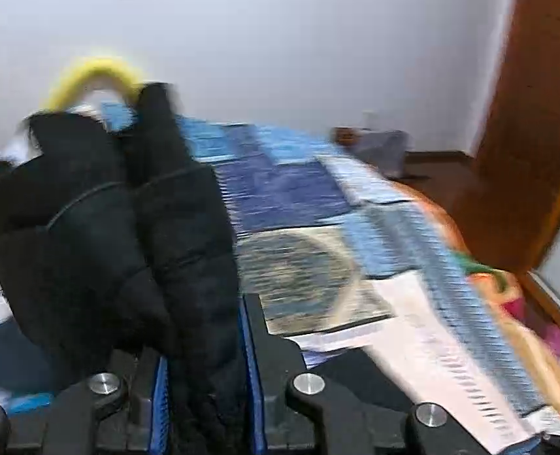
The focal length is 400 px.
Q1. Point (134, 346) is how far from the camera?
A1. Looking through the camera, point (134, 346) is about 9.1cm away.

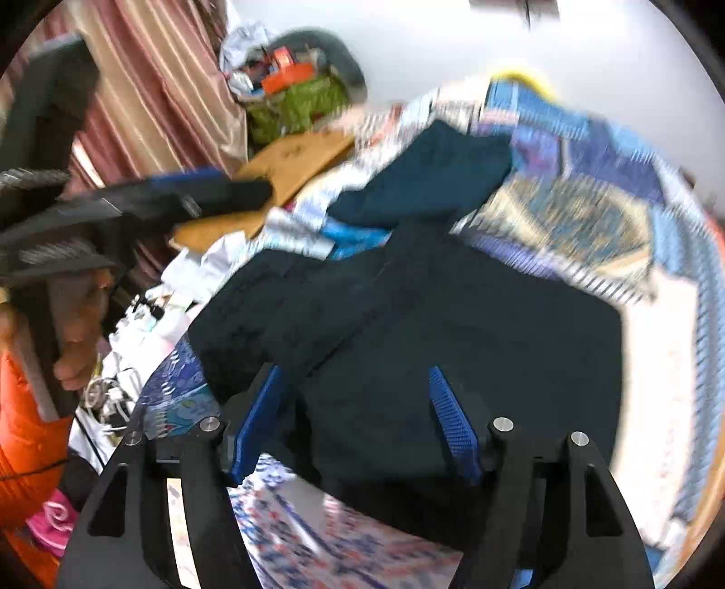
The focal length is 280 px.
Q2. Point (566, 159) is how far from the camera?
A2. Looking through the camera, point (566, 159) is about 35.8cm away.

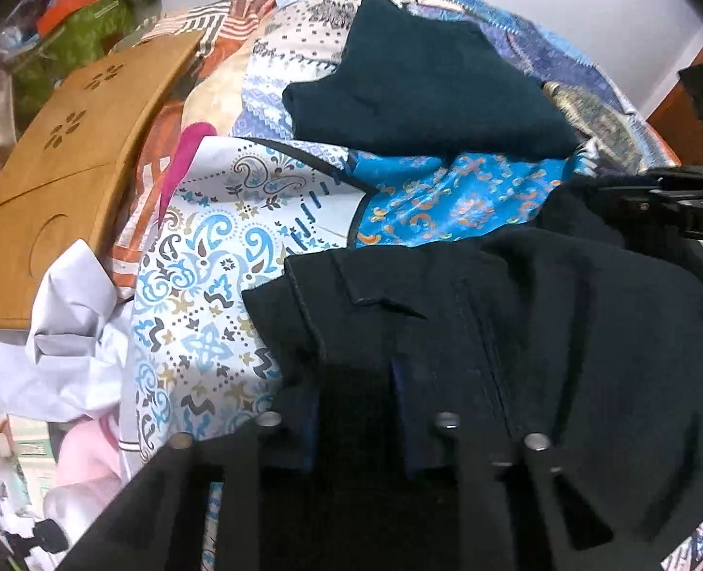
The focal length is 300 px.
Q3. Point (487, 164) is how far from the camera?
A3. Looking through the camera, point (487, 164) is about 21.5cm away.

